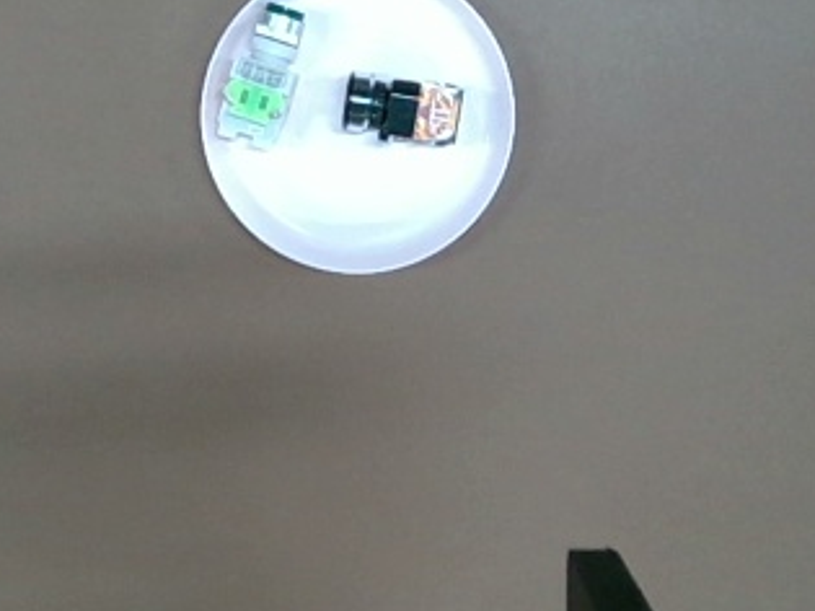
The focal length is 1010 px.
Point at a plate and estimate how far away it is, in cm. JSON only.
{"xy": [350, 203], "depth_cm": 61.1}
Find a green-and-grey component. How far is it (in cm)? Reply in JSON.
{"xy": [260, 86], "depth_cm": 57.9}
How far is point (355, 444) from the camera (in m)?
0.629
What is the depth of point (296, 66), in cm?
60.3
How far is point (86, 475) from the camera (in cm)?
64.2
